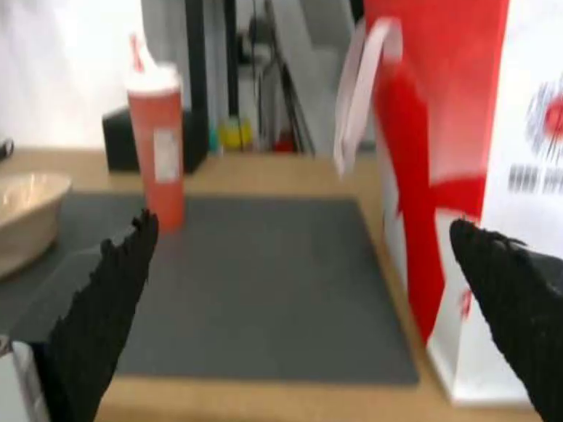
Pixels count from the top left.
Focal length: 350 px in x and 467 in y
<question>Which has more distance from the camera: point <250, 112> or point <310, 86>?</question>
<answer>point <310, 86></answer>
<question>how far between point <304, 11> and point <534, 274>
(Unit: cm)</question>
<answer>222.6 cm</answer>
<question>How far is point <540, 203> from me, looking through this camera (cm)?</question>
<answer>27.4 cm</answer>
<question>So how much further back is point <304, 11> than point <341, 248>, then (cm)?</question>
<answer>158.1 cm</answer>
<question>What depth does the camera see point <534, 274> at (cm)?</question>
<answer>8.9 cm</answer>
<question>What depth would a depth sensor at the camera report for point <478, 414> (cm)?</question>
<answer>31.5 cm</answer>
